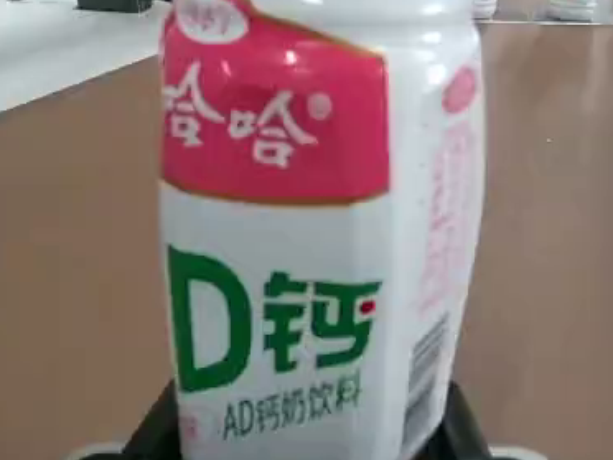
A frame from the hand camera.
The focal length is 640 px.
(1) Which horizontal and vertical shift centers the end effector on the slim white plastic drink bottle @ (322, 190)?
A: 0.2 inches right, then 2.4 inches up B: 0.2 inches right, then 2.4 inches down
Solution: A: 0.2 inches right, then 2.4 inches up
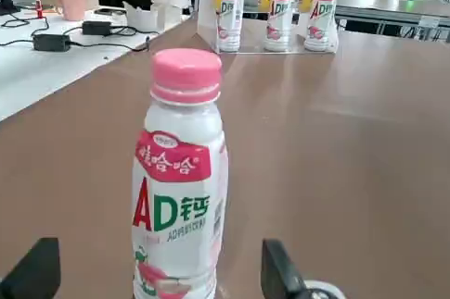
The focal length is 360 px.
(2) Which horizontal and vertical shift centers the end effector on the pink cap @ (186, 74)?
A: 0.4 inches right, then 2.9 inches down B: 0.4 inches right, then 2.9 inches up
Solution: B: 0.4 inches right, then 2.9 inches up
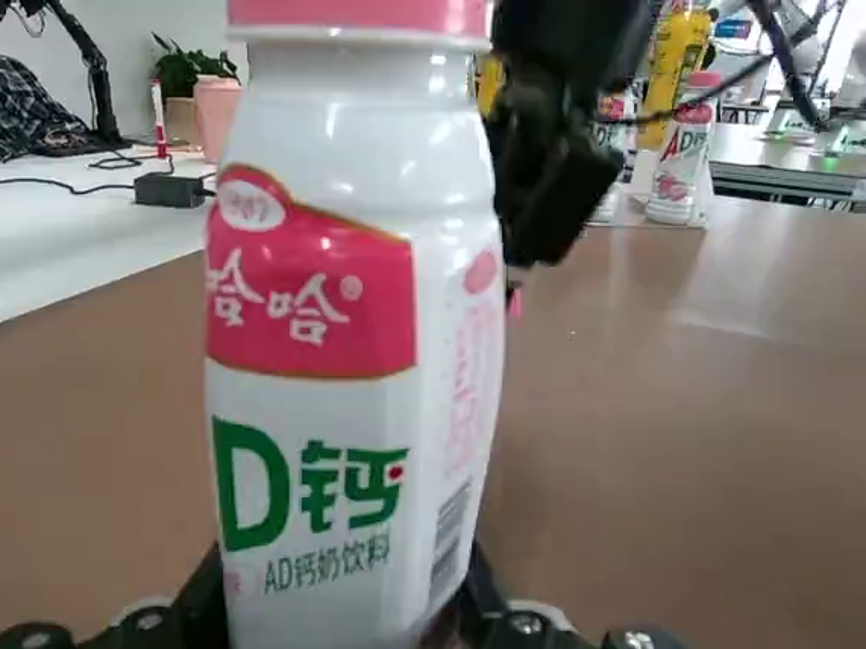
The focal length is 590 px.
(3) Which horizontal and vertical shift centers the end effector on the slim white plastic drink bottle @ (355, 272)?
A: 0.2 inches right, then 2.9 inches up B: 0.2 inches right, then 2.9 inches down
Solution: A: 0.2 inches right, then 2.9 inches up
